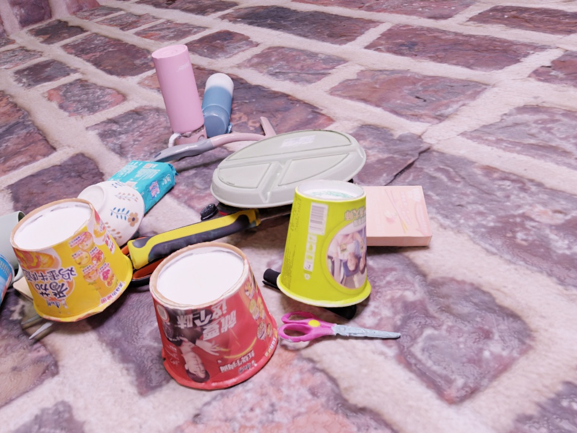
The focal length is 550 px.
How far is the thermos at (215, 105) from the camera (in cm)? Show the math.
Edges: (218, 72), (216, 136)
Real size across the view ≈ 13.3 cm
Size in the image = sqrt((218 - 216)^2 + (136 - 72)^2) = 64 px
Distance = focal length * real size / size in the image = 550 * 13.3 / 64 = 114.3 cm
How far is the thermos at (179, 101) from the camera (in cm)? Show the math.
Edges: (170, 45), (188, 143)
Real size across the view ≈ 18.3 cm
Size in the image = sqrt((188 - 170)^2 + (143 - 45)^2) = 100 px
Distance = focal length * real size / size in the image = 550 * 18.3 / 100 = 100.7 cm
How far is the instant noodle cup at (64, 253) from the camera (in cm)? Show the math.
Edges: (52, 202), (93, 315)
Real size across the view ≈ 15.6 cm
Size in the image = sqrt((93 - 52)^2 + (315 - 202)^2) = 120 px
Distance = focal length * real size / size in the image = 550 * 15.6 / 120 = 71.5 cm
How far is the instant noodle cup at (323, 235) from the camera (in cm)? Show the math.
Edges: (323, 180), (323, 307)
Real size across the view ≈ 14.8 cm
Size in the image = 307 - 180 = 127 px
Distance = focal length * real size / size in the image = 550 * 14.8 / 127 = 64.1 cm
